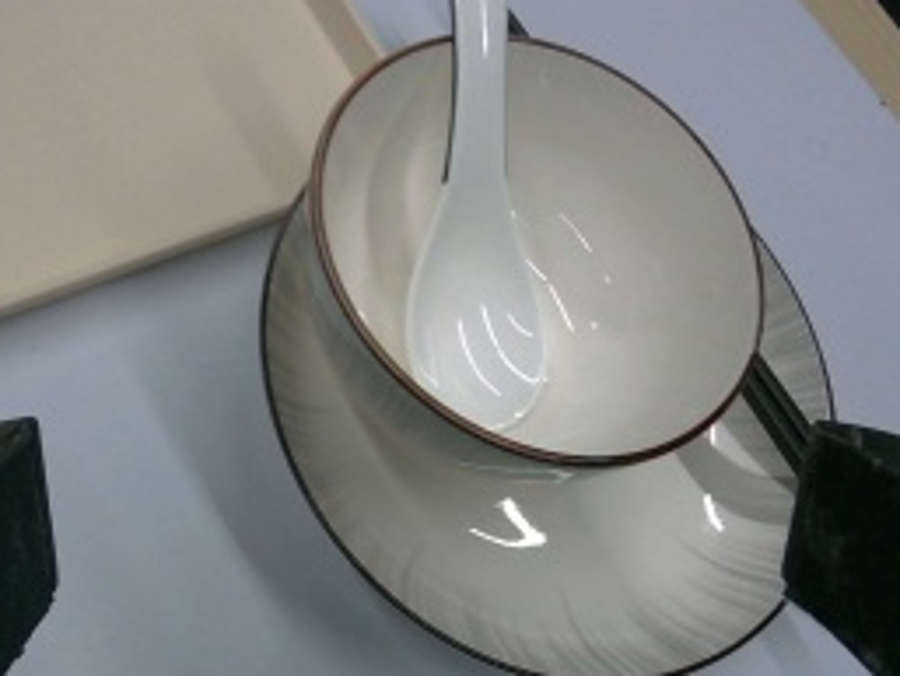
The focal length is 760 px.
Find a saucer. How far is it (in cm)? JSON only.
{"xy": [593, 572], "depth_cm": 22.3}
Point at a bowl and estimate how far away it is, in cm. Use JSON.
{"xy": [635, 229], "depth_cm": 21.7}
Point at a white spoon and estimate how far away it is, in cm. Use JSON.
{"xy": [474, 338], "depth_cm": 21.1}
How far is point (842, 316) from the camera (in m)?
0.295
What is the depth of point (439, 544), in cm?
21.1
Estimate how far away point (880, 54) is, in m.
0.361
